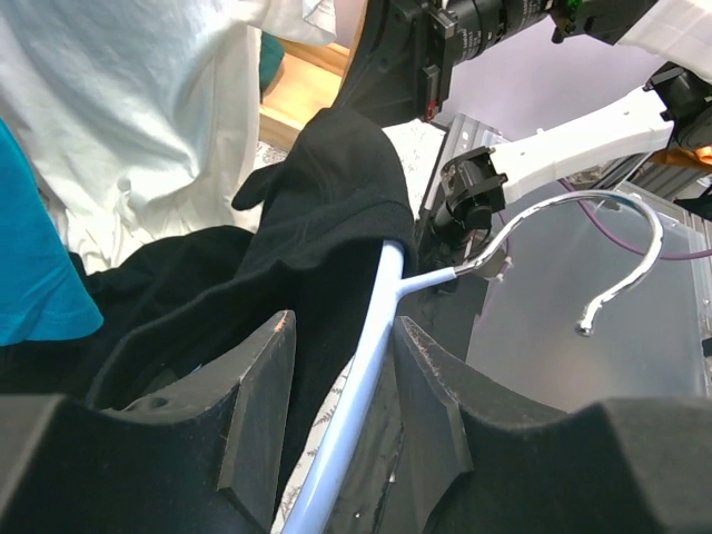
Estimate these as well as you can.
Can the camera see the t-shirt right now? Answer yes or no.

yes

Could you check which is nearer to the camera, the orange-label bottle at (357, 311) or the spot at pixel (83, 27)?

not in the image

